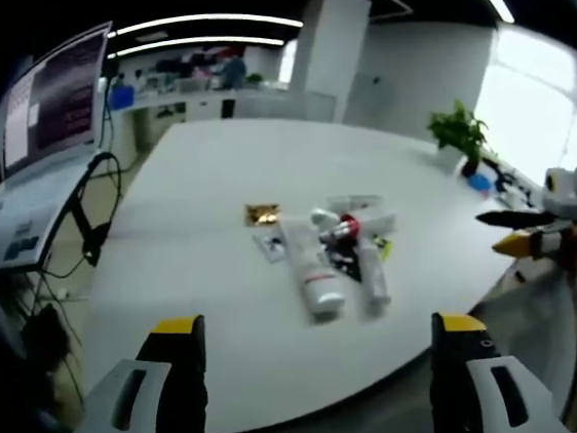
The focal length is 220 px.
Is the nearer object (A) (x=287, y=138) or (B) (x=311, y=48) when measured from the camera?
(A) (x=287, y=138)

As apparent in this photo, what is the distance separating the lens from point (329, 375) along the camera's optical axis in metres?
0.18

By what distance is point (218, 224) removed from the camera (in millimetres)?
355

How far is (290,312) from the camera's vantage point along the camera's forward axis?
238mm

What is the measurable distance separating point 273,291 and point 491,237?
24.10 inches

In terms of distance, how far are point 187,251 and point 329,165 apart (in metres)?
0.46

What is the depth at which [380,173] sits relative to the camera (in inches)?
24.80

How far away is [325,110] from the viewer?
6.110 feet

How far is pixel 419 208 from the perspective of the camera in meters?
0.48

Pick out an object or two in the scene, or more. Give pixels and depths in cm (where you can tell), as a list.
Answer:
- potted plant (457, 135): 76.1 cm
- monitor (54, 94)
- large white worktop (219, 279): 26.6 cm

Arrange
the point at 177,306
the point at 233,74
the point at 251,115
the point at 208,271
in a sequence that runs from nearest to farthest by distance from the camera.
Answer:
the point at 177,306 → the point at 208,271 → the point at 251,115 → the point at 233,74

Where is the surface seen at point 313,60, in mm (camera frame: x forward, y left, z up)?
(2162, -251, 1926)

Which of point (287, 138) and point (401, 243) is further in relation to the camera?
point (287, 138)

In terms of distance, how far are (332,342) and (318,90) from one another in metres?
2.90

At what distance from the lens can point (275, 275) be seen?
0.28 m

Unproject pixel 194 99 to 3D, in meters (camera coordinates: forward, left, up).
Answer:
(1.877, 1.004, 1.212)

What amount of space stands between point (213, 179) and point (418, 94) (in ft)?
9.29

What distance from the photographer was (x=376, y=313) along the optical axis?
0.790 feet
